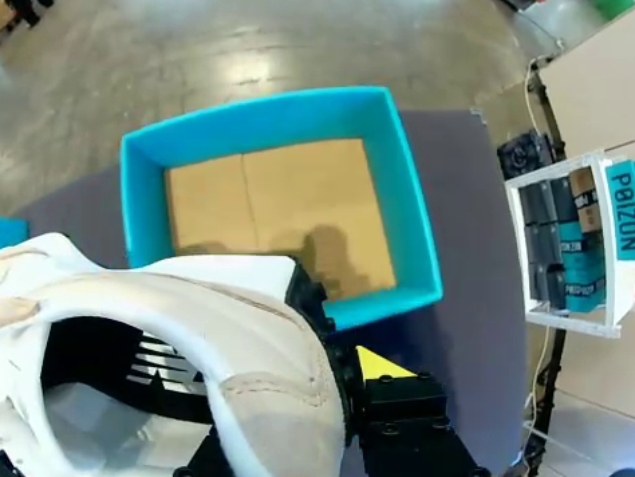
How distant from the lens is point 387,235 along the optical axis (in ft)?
1.507

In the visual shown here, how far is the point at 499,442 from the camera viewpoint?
18.52 inches

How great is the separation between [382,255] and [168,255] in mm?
349

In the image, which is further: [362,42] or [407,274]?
[362,42]

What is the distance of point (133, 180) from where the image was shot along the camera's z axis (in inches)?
12.32

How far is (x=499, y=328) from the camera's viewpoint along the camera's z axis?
0.489 m

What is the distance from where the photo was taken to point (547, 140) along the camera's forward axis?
1134 millimetres

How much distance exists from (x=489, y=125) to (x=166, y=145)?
181.2cm

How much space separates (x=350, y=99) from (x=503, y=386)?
2.200 feet

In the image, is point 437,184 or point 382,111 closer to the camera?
point 382,111

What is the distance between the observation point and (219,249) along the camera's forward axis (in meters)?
0.433

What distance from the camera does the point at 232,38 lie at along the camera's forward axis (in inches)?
51.05

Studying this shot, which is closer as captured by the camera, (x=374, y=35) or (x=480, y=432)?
(x=480, y=432)

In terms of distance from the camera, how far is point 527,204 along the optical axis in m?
1.189

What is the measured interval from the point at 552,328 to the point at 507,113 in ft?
5.146

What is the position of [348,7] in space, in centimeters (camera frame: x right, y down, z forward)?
(18.3, -156.0, 141.8)

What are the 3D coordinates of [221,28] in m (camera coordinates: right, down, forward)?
(-0.603, -1.277, 1.296)

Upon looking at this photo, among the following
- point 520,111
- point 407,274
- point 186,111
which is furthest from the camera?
point 520,111

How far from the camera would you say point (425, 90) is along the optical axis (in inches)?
55.47

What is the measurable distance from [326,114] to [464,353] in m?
0.505

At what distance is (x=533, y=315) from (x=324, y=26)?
6.850ft

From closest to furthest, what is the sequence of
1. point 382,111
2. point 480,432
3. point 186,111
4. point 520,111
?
point 382,111 < point 480,432 < point 186,111 < point 520,111

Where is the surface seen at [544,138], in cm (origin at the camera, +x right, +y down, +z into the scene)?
(126.0, -57.6, 112.6)
